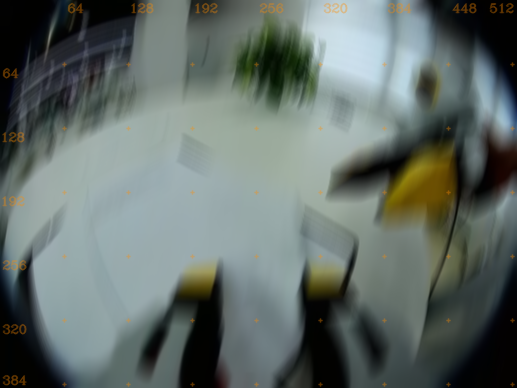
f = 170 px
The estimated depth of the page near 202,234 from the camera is 14.7 centimetres.
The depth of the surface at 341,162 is 30.2 centimetres.
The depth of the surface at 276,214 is 17.5 centimetres.
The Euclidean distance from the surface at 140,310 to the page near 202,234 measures 9.2 centimetres.
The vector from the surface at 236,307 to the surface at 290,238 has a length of 7.7 centimetres.
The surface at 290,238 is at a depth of 15.1 centimetres.
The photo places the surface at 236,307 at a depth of 10.2 centimetres.
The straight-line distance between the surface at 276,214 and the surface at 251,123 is 31.6 centimetres.
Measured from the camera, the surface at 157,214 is 15.6 centimetres away.
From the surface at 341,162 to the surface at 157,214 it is 31.5 centimetres.
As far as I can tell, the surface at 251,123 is 41.4 centimetres from the camera.
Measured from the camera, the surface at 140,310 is 8.3 centimetres away.
